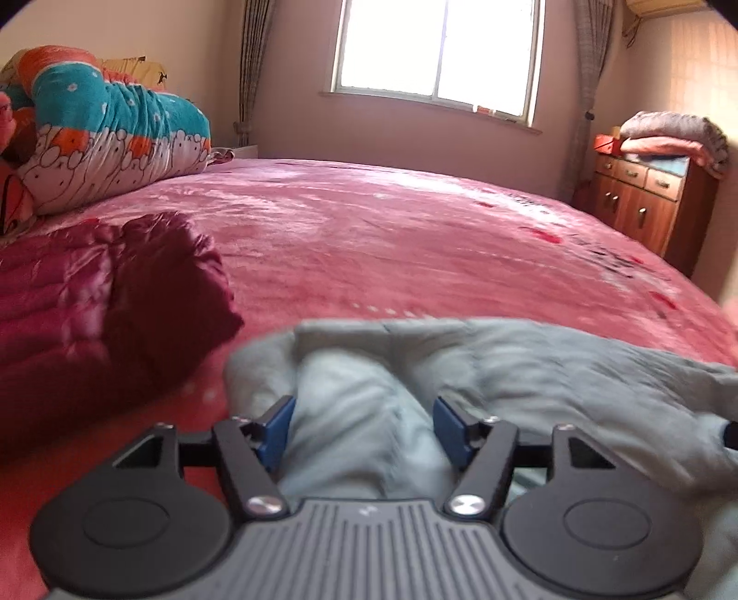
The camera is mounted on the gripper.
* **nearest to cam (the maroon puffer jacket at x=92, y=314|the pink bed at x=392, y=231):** maroon puffer jacket
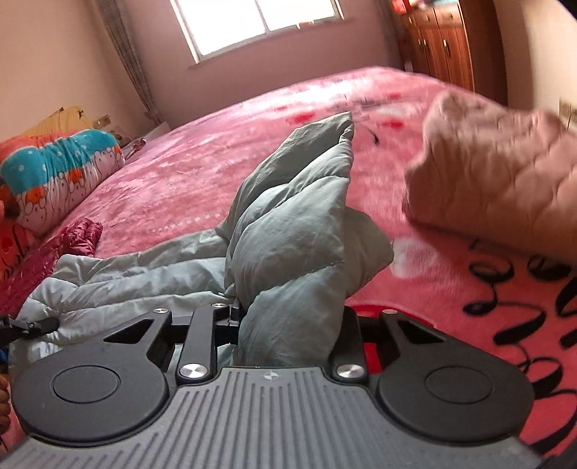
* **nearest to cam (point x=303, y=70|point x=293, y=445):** point x=293, y=445
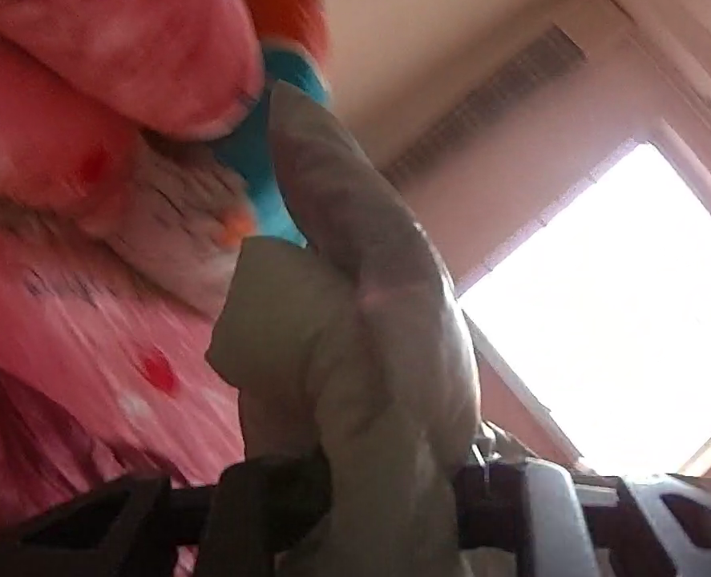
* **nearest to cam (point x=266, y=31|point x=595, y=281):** point x=266, y=31
